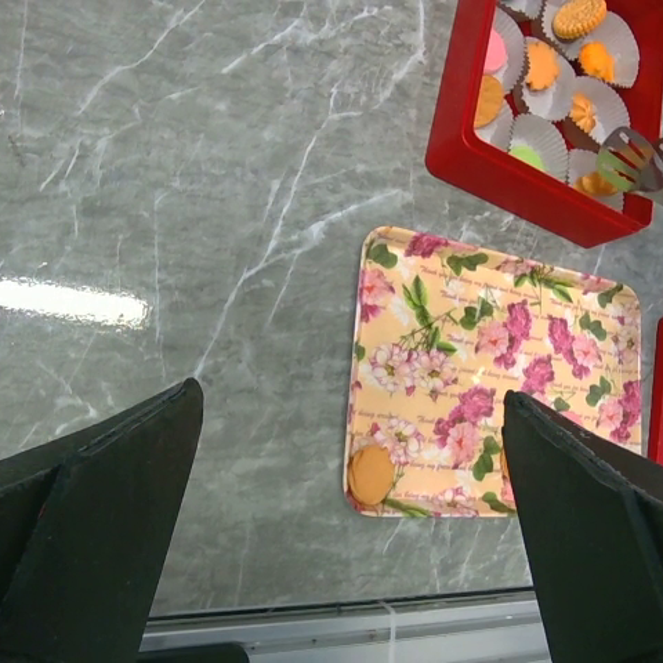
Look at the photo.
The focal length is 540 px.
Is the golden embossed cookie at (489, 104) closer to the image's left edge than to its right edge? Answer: No.
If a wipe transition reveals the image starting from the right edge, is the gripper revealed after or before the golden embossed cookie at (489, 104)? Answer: After.
